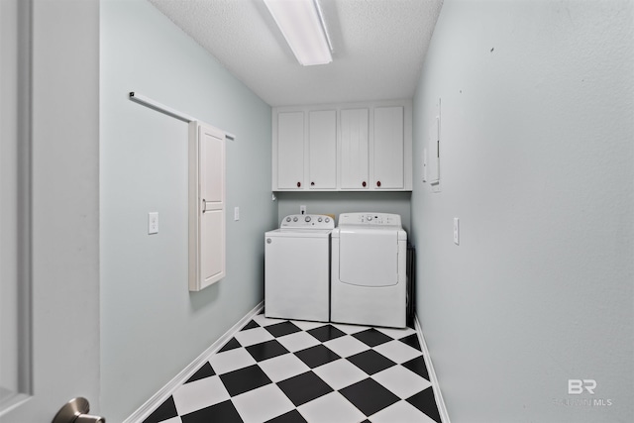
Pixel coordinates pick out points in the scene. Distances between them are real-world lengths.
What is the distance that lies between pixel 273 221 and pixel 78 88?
124 inches

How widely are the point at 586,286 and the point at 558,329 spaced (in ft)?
0.42

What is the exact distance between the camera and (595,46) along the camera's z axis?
1.53 feet

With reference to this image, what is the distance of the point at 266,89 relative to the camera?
292 cm

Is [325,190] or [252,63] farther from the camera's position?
[325,190]

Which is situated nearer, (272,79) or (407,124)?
(272,79)

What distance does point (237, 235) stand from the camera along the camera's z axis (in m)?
2.63

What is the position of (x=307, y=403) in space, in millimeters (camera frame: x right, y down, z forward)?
(-53, 1084, 1700)

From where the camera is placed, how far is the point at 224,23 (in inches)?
71.6

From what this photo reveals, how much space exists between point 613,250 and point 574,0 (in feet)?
1.40

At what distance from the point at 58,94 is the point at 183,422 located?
1718mm

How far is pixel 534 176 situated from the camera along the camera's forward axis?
2.15 feet

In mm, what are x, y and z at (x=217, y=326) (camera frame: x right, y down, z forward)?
(-771, 890, 2334)

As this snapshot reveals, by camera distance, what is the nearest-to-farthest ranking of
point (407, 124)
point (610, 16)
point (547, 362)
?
point (610, 16), point (547, 362), point (407, 124)

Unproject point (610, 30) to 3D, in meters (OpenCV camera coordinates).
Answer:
(0.43, -0.26, 0.44)

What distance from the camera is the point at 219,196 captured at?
2.21 metres

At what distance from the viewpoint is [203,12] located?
171 centimetres

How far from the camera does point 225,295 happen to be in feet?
8.00

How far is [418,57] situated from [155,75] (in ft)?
6.01

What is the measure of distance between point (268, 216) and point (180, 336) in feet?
5.62

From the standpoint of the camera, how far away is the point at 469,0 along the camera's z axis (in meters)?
1.10

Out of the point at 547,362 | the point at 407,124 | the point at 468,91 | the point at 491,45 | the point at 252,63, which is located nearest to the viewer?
the point at 547,362

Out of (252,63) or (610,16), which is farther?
(252,63)
